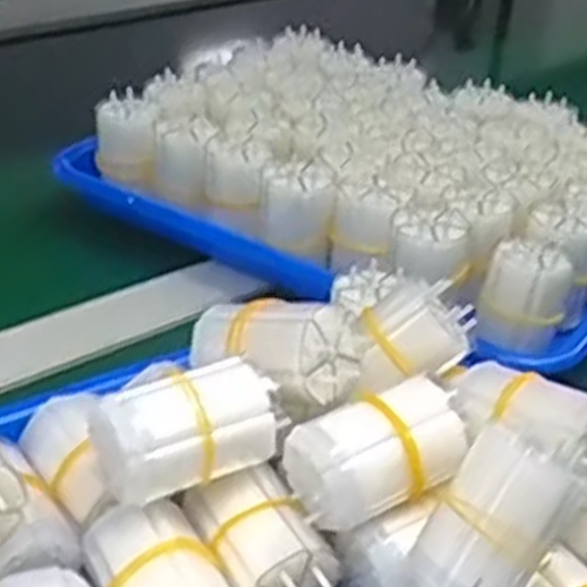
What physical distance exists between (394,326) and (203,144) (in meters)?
0.201

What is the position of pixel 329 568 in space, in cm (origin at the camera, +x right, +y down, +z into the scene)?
(1.2, 9.4, 36.0)

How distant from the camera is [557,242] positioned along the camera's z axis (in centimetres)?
50.1

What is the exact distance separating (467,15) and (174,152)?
194.1cm

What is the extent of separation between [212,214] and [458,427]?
25.4cm

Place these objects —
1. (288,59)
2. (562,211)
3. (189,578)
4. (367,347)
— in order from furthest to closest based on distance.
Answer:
(288,59), (562,211), (367,347), (189,578)

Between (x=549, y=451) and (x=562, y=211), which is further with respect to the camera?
(x=562, y=211)

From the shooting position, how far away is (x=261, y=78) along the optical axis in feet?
2.225

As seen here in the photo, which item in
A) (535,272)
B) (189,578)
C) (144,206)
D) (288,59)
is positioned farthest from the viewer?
(288,59)

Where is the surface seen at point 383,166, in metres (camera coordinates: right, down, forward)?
(0.048, -0.067, 0.564)

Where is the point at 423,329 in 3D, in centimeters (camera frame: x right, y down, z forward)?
(5.1, 1.4, 41.1)

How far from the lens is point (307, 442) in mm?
355

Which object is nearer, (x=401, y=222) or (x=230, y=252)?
(x=401, y=222)

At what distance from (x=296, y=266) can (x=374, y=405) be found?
191mm

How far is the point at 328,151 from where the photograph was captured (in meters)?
0.579

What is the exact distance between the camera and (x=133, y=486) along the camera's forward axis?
35.2 centimetres

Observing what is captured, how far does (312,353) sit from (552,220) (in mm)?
191

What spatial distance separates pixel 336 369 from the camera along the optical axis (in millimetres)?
394

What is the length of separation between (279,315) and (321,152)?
0.202m

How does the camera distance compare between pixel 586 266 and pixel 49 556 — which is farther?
pixel 586 266

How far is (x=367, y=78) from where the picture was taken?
2.256 feet

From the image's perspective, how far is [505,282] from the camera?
48.6cm

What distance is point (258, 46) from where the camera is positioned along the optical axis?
2.390 ft
